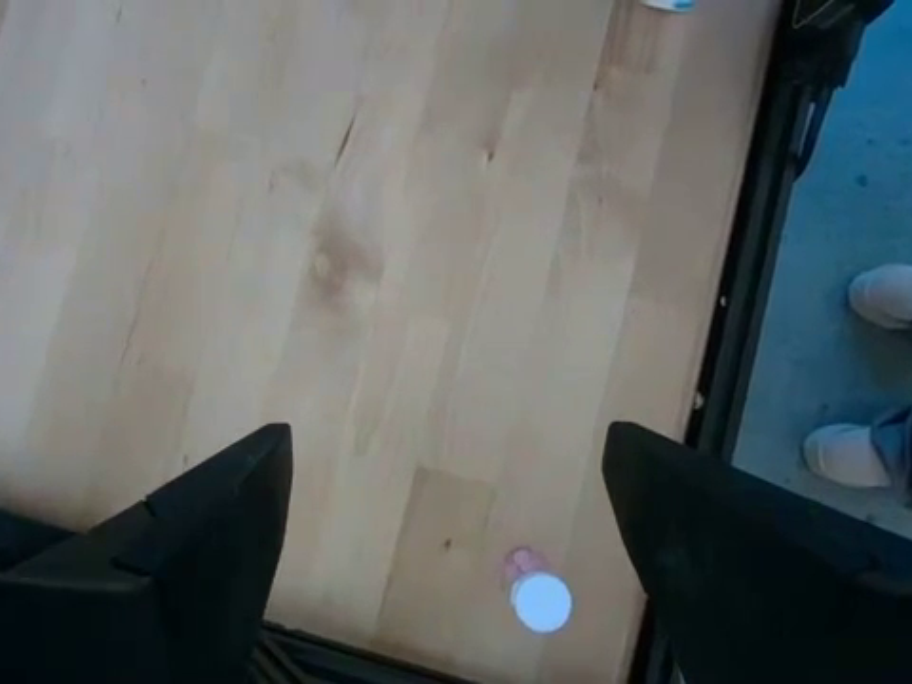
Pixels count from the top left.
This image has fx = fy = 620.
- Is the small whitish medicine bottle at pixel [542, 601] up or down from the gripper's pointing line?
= down
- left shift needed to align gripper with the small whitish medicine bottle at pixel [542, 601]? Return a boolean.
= false
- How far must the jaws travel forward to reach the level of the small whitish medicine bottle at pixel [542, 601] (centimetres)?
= 13.9
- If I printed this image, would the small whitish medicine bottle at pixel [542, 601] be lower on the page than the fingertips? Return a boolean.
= true
